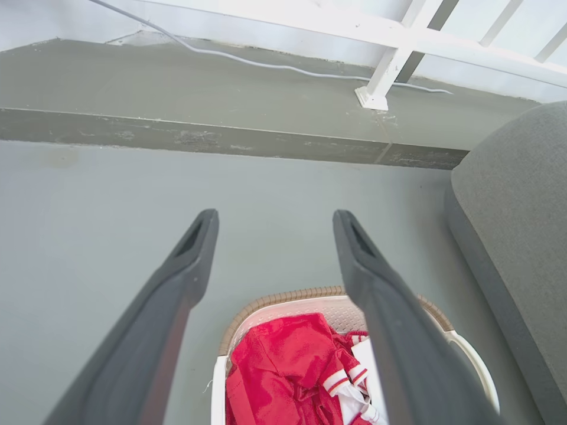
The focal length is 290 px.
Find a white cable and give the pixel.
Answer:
(282, 67)

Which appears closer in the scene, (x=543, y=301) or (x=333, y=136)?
(x=543, y=301)

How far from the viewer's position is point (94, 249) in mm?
420

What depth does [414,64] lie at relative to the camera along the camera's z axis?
2.734 ft

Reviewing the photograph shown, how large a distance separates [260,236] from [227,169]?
16.2cm

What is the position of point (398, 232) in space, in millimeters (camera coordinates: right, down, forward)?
(235, 41, 603)

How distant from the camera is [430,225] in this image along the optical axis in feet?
2.095

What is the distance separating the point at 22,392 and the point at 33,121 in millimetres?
419

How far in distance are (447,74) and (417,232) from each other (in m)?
0.611

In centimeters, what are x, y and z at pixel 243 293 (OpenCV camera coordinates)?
(-6.3, 12.6, 44.7)

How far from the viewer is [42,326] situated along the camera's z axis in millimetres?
349

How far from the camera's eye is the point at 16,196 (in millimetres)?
428

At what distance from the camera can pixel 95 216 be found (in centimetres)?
44.9

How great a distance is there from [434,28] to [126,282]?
936 mm

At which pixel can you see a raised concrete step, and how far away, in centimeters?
(171, 133), 52.8 centimeters

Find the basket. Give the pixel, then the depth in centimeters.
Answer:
[280,300], 31.6 centimeters

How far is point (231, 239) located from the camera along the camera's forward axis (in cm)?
49.3

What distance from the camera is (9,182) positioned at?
0.437 metres

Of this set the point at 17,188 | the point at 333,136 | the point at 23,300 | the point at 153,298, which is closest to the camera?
the point at 153,298
